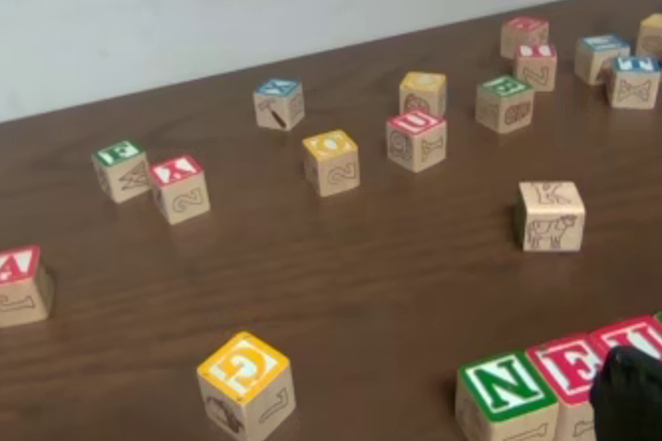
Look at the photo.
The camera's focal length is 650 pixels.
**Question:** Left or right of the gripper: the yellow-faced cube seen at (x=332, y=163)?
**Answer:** right

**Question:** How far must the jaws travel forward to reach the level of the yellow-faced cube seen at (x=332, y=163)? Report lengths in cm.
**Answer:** 30.6 centimeters

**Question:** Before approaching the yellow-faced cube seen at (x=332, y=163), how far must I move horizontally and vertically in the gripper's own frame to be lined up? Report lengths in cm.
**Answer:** 3.8 centimeters to the right and 11.8 centimeters down

